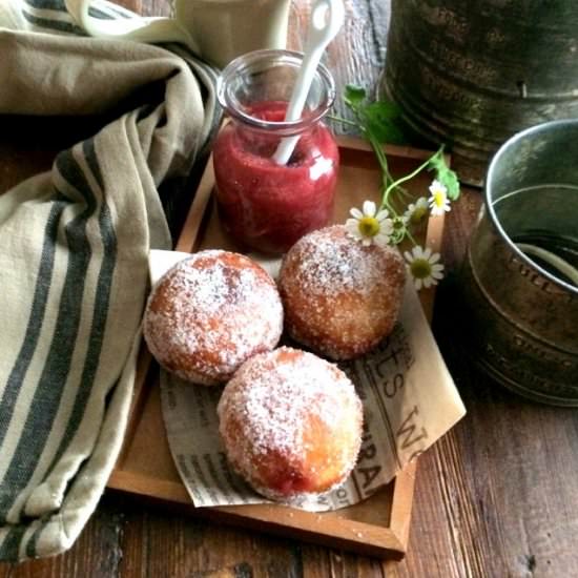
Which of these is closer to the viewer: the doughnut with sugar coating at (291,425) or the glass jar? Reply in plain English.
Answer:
Of the doughnut with sugar coating at (291,425) and the glass jar, nearest the camera position is the doughnut with sugar coating.
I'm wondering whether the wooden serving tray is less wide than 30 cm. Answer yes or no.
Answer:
yes
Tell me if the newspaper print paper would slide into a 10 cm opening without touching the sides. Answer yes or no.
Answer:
no
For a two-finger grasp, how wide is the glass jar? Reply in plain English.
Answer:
The true width of the glass jar is 6.6 cm.
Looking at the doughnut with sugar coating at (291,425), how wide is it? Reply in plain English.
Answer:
Measured across, the doughnut with sugar coating at (291,425) comes to 7.0 cm.
